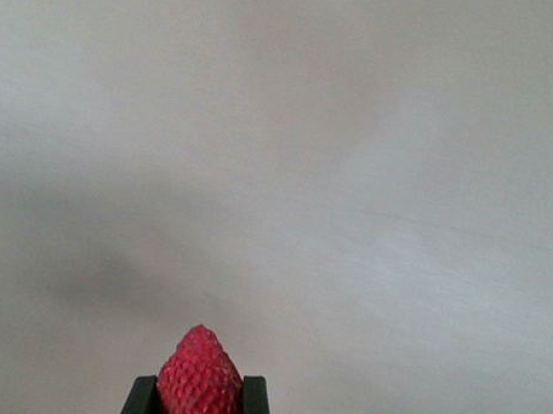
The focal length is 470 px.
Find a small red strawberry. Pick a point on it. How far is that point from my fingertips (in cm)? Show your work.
Where the fingertips would meet: pixel (199, 401), depth ≈ 16.4 cm
Small red strawberry: pixel (199, 380), depth ≈ 14.0 cm
Forward = object depth − fingertip depth = 14.0 − 16.4 = -2.4 cm
Right of the fingertips ≈ 0.1 cm
Down from the fingertips ≈ -1.5 cm
Straight-line distance = √(forward² + right² + down²) = √((-2.4)² + 0.1² + (-1.5)²) = 2.8 cm
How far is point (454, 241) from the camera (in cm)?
29.0
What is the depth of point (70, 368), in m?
0.30
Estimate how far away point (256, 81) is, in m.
0.29
